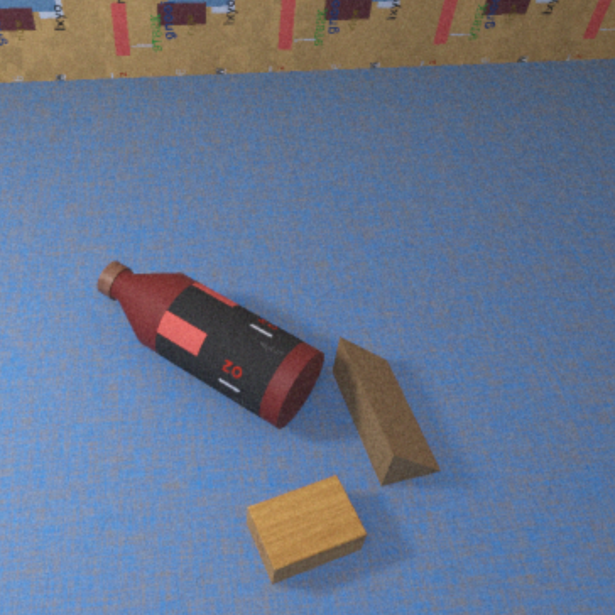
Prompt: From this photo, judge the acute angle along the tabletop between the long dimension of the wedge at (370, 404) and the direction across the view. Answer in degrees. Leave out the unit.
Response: 71

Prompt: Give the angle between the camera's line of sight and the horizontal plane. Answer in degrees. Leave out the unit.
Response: 50

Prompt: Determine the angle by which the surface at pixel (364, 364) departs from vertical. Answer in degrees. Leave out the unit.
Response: 46

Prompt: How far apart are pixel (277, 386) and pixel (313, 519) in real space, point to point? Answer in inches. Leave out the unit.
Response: 3.7

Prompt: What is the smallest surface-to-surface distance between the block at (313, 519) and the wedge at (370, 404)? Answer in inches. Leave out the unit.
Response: 1.4

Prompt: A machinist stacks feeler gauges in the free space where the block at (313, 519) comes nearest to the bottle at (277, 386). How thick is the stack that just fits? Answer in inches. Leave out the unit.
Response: 2.0

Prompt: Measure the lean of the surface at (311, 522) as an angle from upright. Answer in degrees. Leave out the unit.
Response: 90

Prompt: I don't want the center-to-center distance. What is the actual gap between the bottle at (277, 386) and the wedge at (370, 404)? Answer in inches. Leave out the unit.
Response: 0.6

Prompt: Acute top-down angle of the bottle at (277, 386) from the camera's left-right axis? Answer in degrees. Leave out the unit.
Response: 32

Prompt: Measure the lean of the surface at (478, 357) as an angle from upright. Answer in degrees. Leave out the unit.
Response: 90

